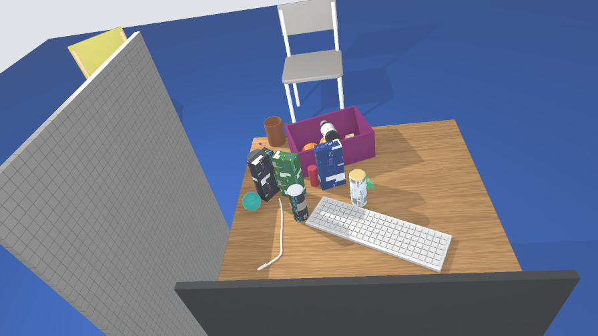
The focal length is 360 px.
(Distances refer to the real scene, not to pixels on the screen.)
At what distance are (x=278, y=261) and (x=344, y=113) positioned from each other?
0.670m

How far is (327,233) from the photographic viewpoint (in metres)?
1.175

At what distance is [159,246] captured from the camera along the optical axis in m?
1.364

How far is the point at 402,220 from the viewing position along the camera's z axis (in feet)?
3.770

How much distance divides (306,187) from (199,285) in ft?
1.929

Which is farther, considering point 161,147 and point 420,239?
point 161,147

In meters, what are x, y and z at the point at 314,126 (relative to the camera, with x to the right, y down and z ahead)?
(0.064, -0.170, 1.485)

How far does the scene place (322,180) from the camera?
1.288 meters

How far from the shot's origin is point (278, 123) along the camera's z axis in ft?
5.101

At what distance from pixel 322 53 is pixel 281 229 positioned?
1953 millimetres

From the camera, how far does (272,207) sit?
1.297 m

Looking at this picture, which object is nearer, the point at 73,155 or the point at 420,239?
the point at 73,155

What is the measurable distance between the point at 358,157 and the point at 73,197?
936mm

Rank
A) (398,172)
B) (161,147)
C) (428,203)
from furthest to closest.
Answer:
1. (161,147)
2. (398,172)
3. (428,203)

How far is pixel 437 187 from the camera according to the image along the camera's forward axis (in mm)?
1246

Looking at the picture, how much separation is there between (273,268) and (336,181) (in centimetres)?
38.8

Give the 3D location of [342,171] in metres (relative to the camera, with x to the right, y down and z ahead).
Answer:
(0.154, 0.011, 1.282)

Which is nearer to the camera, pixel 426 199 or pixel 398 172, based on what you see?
pixel 426 199

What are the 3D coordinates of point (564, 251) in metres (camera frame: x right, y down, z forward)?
(1.303, 0.411, 1.785)

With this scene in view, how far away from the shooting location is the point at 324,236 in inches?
45.95

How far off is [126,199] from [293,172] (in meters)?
0.557

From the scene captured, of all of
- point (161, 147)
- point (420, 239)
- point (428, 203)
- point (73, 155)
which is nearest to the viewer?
point (73, 155)

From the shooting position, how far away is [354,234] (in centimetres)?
113.3
